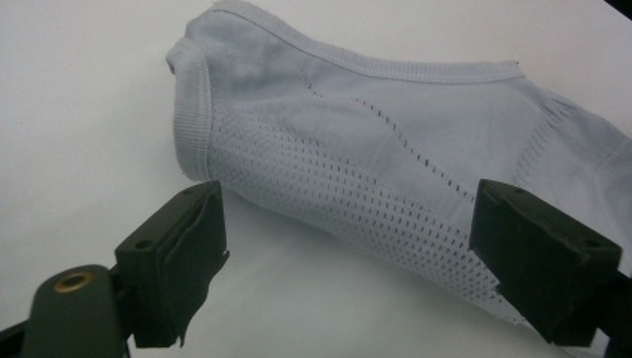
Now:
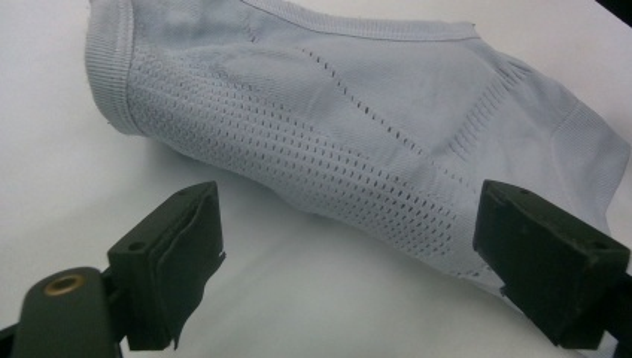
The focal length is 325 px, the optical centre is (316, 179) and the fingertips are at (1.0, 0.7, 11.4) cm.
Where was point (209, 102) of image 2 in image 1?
[281, 158]
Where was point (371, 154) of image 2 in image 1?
[433, 207]
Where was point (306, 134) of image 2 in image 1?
[370, 188]
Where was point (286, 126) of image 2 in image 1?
[352, 179]
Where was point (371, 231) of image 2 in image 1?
[429, 277]
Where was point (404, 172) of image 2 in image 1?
[465, 225]
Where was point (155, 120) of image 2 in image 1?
[232, 176]
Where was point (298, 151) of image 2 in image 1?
[364, 204]
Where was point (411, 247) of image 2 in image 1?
[467, 293]
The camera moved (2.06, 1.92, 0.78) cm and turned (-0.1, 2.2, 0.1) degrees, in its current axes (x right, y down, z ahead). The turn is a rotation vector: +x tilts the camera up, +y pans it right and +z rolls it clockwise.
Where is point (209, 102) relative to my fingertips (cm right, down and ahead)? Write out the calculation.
In image 1: (281, 158)
Lens distortion: small
With the camera's turn undone = (281, 158) rotated by (0.1, -2.2, -0.1) degrees = (268, 157)
Parallax in x = 268 - 209 = 59 px
Pixels from centre = 268 - 316 = -48 px
Depth = (focal length * move right - pixels from centre * move ahead) / parallax = (325 * 2.06 - (-48) * 0.78) / 59 = (669.5 - (-37.44)) / 59 = 706.94 / 59 = 12.0 cm
Right of the camera = (x - centre x) * depth / focal length = (209 - 316) * 12.0 / 325 = -4.0 cm
Down from the camera = (y - centre y) * depth / focal length = (102 - 179) * 12.0 / 325 = -2.8 cm
From the fingertips = (right, down, depth) - fingertips = (-4.0, -2.8, 12.0) - (1.0, 0.7, 11.4) = (-5.0, -3.5, 0.6) cm
If I closed now, would that point be between the fingertips? no
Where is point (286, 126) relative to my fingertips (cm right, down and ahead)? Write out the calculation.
In image 1: (352, 179)
Lens distortion: small
With the camera's turn undone = (352, 179) rotated by (0.1, -2.2, -0.1) degrees = (339, 178)
Parallax in x = 339 - 286 = 53 px
Pixels from centre = 339 - 316 = 23 px
Depth = (focal length * move right - pixels from centre * move ahead) / parallax = (325 * 2.06 - 23 * 0.78) / 53 = (669.5 - 17.94) / 53 = 651.56 / 53 = 12.3 cm
Right of the camera = (x - centre x) * depth / focal length = (286 - 316) * 12.3 / 325 = -1.1 cm
Down from the camera = (y - centre y) * depth / focal length = (126 - 179) * 12.3 / 325 = -2.0 cm
From the fingertips = (right, down, depth) - fingertips = (-1.1, -2.0, 12.3) - (1.0, 0.7, 11.4) = (-2.1, -2.7, 0.9) cm
If I closed now, would that point be between the fingertips? no
